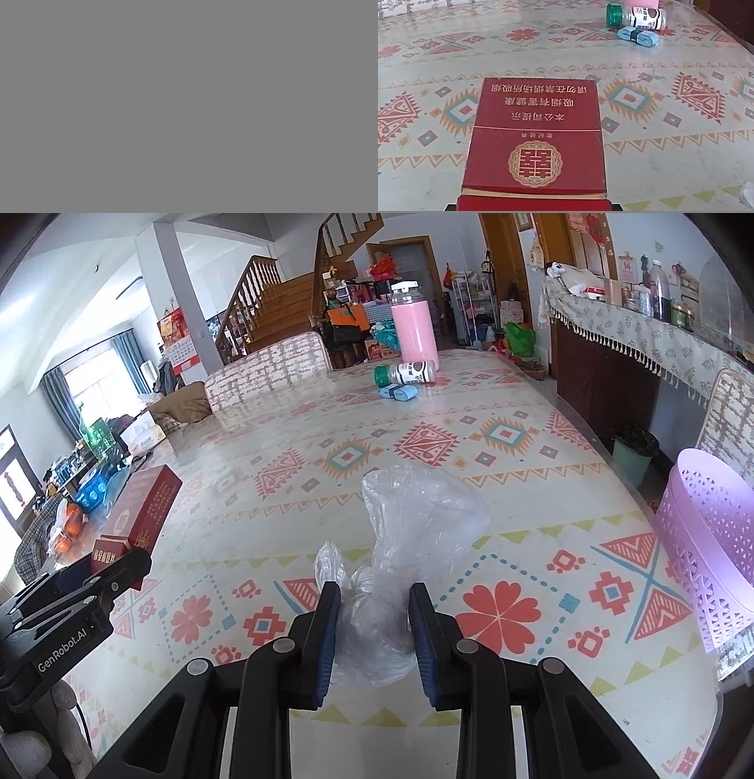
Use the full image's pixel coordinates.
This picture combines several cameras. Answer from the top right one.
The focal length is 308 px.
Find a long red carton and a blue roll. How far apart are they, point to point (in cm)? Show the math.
Long red carton: pixel (533, 149), depth ~ 12.2 cm
Blue roll: pixel (639, 35), depth ~ 44.7 cm
Gap across the image ~ 22.8 cm
Depth gap = 44.7 - 12.2 = 32.5 cm
Straight-line distance = sqrt(gap across the image**2 + depth gap**2) = sqrt(22.8**2 + 32.5**2) = 39.7 cm
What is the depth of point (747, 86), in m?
0.354
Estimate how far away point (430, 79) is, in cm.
40.7
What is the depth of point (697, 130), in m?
0.290
